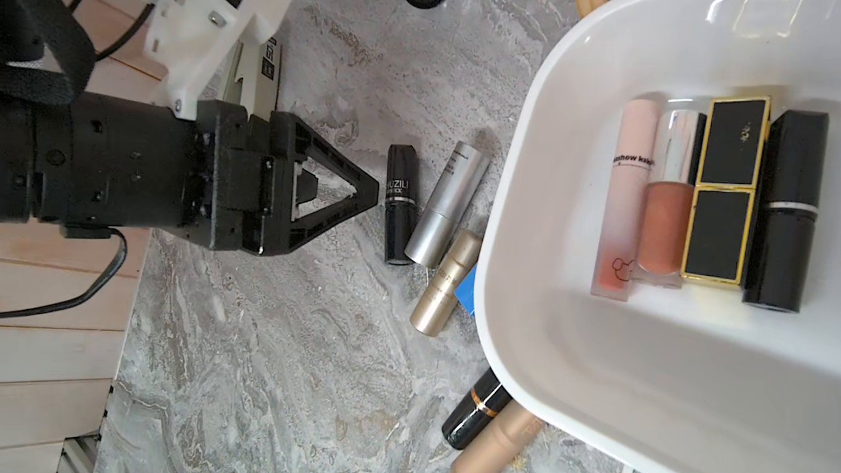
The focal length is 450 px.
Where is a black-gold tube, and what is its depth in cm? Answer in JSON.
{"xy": [479, 411], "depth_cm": 24.4}
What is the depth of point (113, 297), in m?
0.602
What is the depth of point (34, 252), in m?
0.533
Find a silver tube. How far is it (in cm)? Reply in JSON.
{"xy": [447, 202], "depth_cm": 27.5}
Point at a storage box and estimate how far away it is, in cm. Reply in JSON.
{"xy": [513, 220], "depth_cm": 20.3}
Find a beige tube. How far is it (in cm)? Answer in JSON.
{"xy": [493, 448], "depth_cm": 23.6}
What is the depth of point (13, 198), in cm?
16.7
